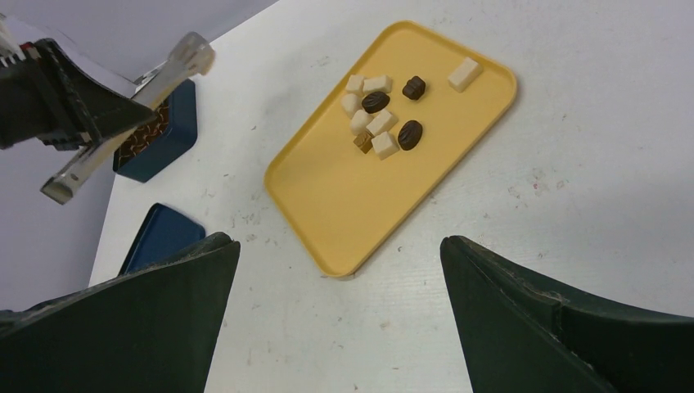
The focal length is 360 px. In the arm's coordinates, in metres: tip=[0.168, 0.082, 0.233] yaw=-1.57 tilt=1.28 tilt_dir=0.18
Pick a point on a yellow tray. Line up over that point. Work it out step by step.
Yellow tray: pixel (345, 196)
Going straight down, the gripper lands at: (469, 289)
Error right in the picture ~ -0.138 m
Error up in the picture ~ 0.123 m
Picture right, in the arm's axes = (cos(yaw), sin(yaw)) = (cos(-1.57), sin(-1.57)) = (0.001, -1.000)
Picture up, in the arm's axes = (-sin(yaw), cos(yaw)) = (1.000, 0.001)
Move = error right * picture right + error up * picture up = -0.138 * (0.001, -1.000) + 0.123 * (1.000, 0.001) = (0.123, 0.138) m
Goal = tip + move = (0.168, 0.082) + (0.123, 0.138) = (0.291, 0.220) m
Length of the move = sqrt(0.123**2 + 0.138**2) = 0.185 m
Lined up to begin with (within 0.02 m)? 0.185 >= 0.02, so no
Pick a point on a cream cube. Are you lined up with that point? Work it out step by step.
Cream cube: pixel (468, 71)
Going straight down, the gripper lands at: (469, 289)
Error right in the picture ~ 0.031 m
Error up in the picture ~ 0.233 m
Picture right, in the arm's axes = (cos(yaw), sin(yaw)) = (cos(-1.57), sin(-1.57)) = (0.001, -1.000)
Picture up, in the arm's axes = (-sin(yaw), cos(yaw)) = (1.000, 0.001)
Move = error right * picture right + error up * picture up = 0.031 * (0.001, -1.000) + 0.233 * (1.000, 0.001) = (0.233, -0.031) m
Goal = tip + move = (0.168, 0.082) + (0.233, -0.031) = (0.401, 0.051) m
Length of the move = sqrt(0.233**2 + (-0.031)**2) = 0.235 m
Lined up (within 0.02 m)? 0.235 >= 0.02, so no
